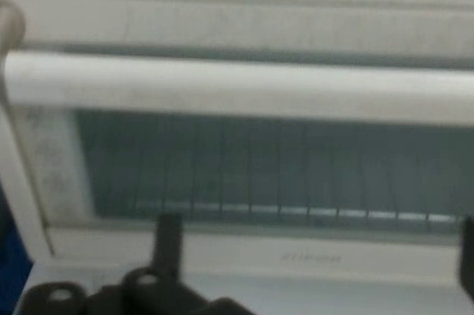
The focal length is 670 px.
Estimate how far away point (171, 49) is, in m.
0.334
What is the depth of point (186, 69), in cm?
30.5
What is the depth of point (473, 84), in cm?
31.1
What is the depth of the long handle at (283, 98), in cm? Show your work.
Real span ≈ 2.4 cm
Edges: (283, 117), (285, 66)
Span in the image = √((285 - 283)² + (117 - 66)²) = 51 px
Distance from the camera = focal length · real span / span in the image = 670 · 2.4 / 51 = 31.5 cm
